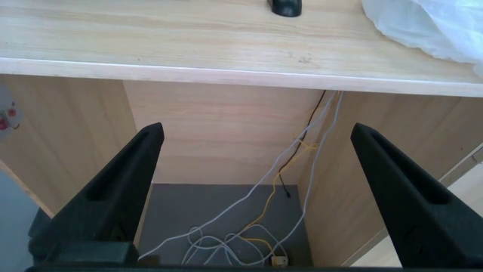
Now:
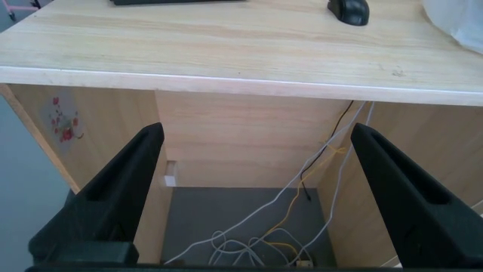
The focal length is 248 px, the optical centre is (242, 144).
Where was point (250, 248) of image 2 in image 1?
[225, 244]
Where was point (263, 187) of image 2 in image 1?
[242, 184]
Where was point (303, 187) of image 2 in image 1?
[281, 183]
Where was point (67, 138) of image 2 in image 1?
[1, 128]
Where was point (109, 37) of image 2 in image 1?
[24, 26]
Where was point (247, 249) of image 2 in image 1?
[222, 245]
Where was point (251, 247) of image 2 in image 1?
[227, 243]
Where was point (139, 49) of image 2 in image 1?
[48, 38]
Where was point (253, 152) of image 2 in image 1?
[229, 148]
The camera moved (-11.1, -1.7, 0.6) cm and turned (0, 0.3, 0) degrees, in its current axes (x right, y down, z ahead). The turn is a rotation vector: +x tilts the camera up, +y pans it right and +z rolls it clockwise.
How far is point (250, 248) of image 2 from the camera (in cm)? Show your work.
Same point in image 1: (225, 244)
Lens distortion: small
Without the rotation = (225, 244) rotated by (0, -0.3, 0) degrees = (224, 244)
Shift in x = 224 - 250 = -26 px
Pixels from centre = 224 - 242 = -18 px
Depth = (focal length × move right - pixels from centre × move ahead) / shift = (248 × (-11.1) - (-18) × 0.6) / (-26) = (-2752.8 - (-10.8)) / (-26) = -2742 / (-26) = 105.5 cm
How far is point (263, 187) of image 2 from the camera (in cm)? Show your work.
Same point in image 1: (242, 184)
Lens distortion: small
Without the rotation = (242, 184) rotated by (0, -0.3, 0) degrees = (241, 184)
Shift in x = 241 - 263 = -22 px
Pixels from centre = 241 - 242 = -1 px
Depth = (focal length × move right - pixels from centre × move ahead) / shift = (248 × (-11.1) - (-1) × 0.6) / (-22) = (-2752.8 - (-0.6)) / (-22) = -2752.2 / (-22) = 125.1 cm
